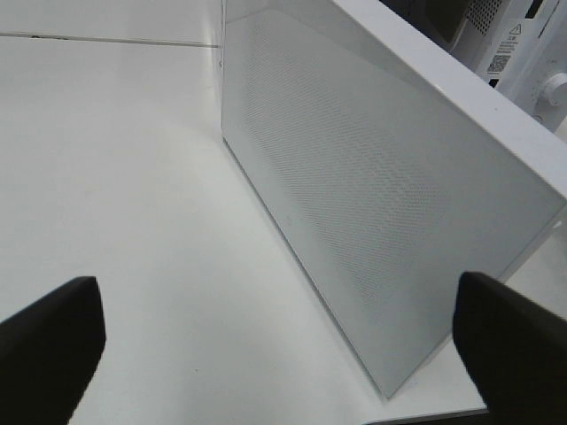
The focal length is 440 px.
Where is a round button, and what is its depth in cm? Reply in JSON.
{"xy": [554, 92], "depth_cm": 50.2}
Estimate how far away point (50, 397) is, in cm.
9.5
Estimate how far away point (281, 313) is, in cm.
38.9
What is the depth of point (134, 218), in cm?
44.3
